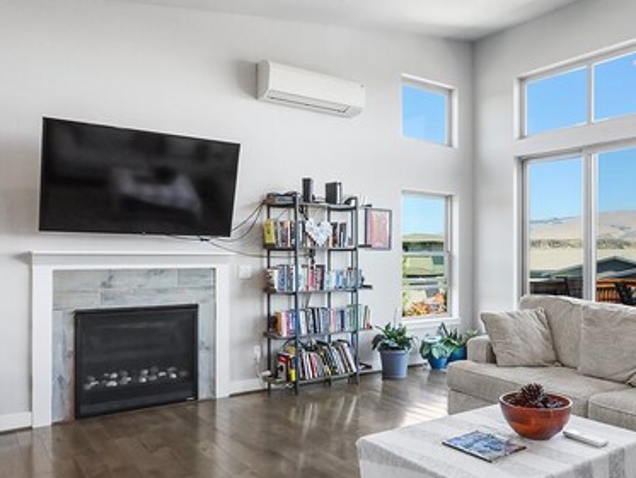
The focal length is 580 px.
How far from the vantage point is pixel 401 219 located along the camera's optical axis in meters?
6.21

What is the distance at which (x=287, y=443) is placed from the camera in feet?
12.5

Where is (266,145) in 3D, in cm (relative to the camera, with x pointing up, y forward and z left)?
(83, 540, 44)

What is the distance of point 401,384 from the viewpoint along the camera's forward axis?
537 centimetres

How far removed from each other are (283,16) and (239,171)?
1453 millimetres

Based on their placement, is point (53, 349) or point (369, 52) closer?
point (53, 349)

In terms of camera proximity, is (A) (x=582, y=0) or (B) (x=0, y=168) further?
(A) (x=582, y=0)

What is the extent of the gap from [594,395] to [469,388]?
93 centimetres

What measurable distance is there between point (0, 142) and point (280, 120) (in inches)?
84.8

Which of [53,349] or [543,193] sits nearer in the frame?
[53,349]

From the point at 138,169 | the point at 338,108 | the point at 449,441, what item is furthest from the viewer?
the point at 338,108

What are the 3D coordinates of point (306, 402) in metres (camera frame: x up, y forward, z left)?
(-1.34, 4.84, 0.08)

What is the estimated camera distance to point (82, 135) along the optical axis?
444cm

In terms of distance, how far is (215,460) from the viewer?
141 inches

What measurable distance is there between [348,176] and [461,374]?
2514 mm

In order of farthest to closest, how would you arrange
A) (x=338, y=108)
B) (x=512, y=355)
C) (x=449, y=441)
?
(x=338, y=108) > (x=512, y=355) > (x=449, y=441)

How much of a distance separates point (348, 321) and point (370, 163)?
1626 mm

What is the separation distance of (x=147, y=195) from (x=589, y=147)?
3.99 m

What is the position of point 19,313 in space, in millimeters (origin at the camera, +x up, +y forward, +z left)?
(-526, 4469, 2067)

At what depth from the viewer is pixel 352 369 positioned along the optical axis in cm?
547

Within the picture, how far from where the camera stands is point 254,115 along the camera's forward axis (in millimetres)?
5358

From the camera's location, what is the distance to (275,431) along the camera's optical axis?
408 cm

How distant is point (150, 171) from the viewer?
4.71 m
